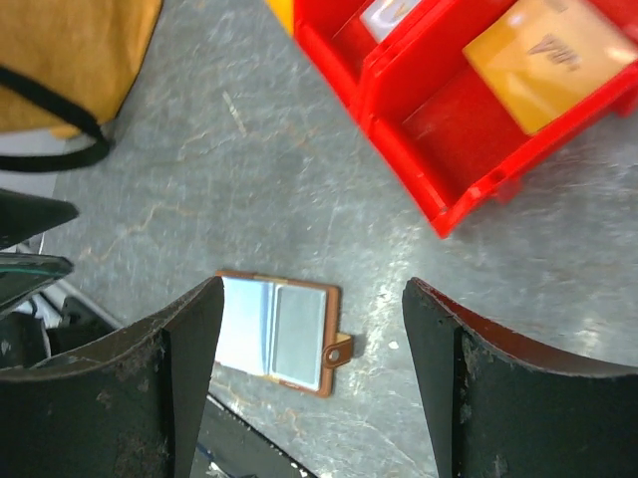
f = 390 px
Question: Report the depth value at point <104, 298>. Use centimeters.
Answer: 56.4 cm

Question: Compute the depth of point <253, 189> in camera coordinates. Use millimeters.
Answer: 428 mm

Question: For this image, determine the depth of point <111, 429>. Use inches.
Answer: 2.7 in

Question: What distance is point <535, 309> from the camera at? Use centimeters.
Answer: 28.3 cm

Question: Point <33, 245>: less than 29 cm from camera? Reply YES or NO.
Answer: NO

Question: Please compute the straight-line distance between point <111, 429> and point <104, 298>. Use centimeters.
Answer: 56.9 cm

